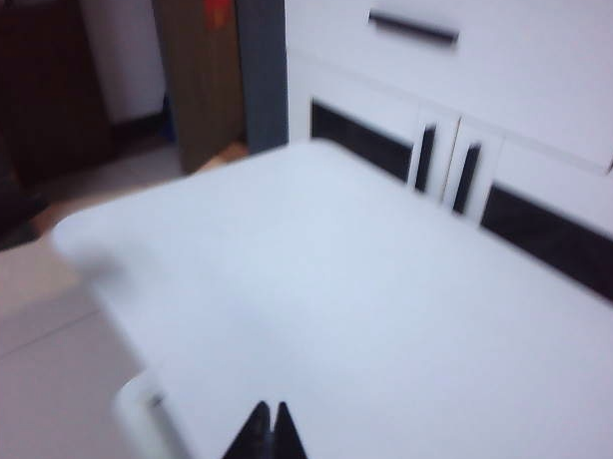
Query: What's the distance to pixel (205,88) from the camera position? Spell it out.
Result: seven feet
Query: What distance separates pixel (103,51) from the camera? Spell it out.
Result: seven feet
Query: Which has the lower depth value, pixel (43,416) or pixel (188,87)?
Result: pixel (43,416)
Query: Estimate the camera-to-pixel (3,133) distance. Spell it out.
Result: six feet
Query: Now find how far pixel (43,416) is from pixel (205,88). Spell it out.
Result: five feet
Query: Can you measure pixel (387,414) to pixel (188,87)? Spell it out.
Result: six feet
